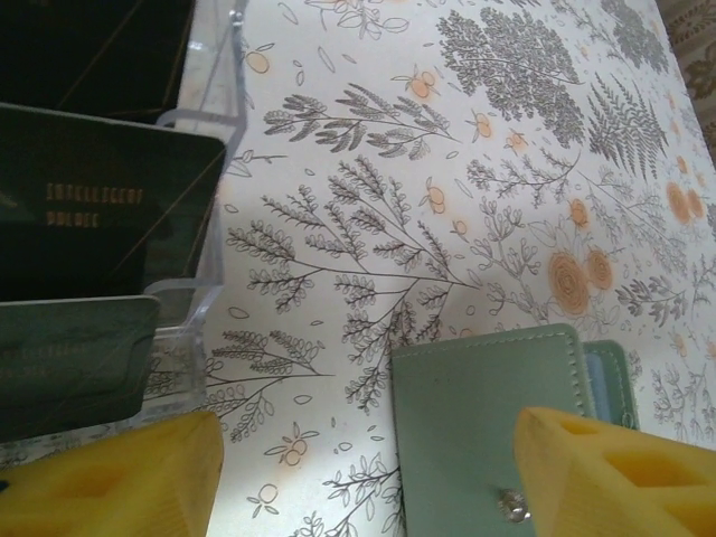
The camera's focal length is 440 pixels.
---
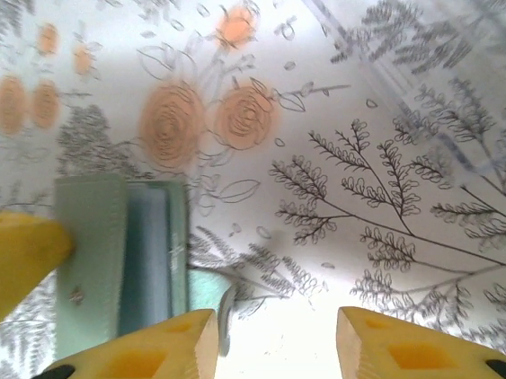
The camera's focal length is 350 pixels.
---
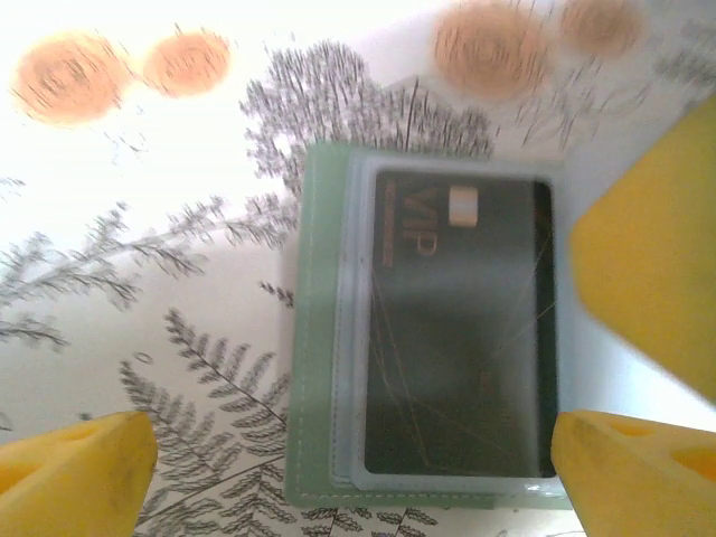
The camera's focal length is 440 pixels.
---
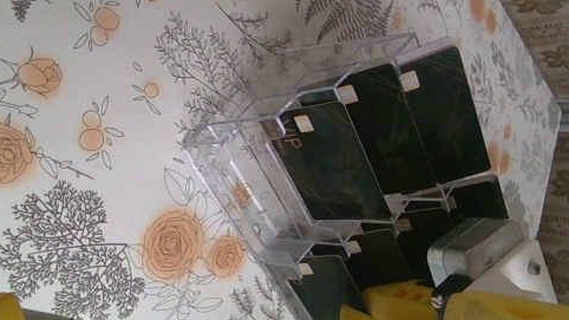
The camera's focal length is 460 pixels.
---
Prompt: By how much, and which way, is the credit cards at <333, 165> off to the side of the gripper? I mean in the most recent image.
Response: Right 53 mm.

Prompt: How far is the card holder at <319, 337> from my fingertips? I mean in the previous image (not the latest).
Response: 36 mm.

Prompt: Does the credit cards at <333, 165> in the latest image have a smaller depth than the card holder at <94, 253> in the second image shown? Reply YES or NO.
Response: NO.

